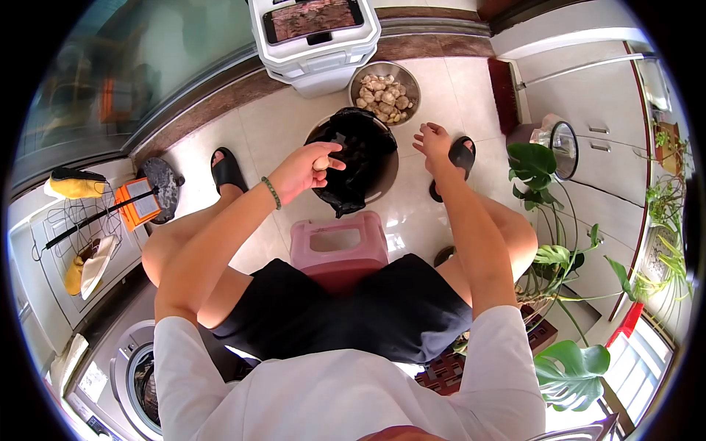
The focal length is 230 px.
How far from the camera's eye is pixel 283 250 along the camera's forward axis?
85.5 centimetres

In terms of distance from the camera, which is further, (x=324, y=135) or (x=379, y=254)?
(x=379, y=254)

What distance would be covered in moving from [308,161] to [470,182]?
0.783m

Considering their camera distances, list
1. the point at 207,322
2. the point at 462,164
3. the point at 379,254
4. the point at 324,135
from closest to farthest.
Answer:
the point at 207,322 < the point at 324,135 < the point at 379,254 < the point at 462,164

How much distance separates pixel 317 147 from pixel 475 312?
358 mm

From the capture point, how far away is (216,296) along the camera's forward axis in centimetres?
36.2

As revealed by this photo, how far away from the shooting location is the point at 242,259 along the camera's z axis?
81.9 centimetres

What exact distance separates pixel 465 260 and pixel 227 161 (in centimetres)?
75.9

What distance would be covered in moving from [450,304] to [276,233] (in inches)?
26.08

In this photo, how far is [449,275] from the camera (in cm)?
41.7

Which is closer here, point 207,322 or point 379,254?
point 207,322

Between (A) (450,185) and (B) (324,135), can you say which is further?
(B) (324,135)

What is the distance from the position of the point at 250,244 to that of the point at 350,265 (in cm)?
45.6

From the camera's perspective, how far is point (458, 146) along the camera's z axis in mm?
729

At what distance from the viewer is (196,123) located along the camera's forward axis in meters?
0.629

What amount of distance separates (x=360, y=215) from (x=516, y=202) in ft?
2.514

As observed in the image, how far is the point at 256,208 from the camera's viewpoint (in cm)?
30.6

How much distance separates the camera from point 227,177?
680 mm

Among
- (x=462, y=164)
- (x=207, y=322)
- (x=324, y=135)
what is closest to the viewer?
(x=207, y=322)

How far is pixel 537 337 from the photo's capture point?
0.594 metres

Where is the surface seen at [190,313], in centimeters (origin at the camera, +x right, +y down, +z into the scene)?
(-24.9, 12.8, 25.7)

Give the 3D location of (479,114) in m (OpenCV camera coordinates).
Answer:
(0.499, -0.461, 0.729)

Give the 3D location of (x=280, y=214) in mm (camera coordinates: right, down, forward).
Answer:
(-278, -55, 804)
